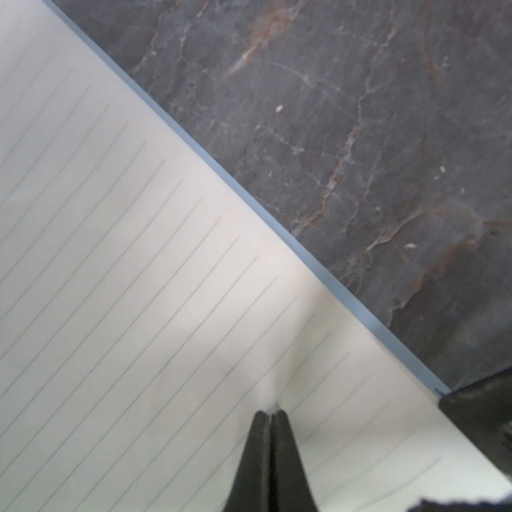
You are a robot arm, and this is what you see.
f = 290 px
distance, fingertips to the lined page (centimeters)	7.1
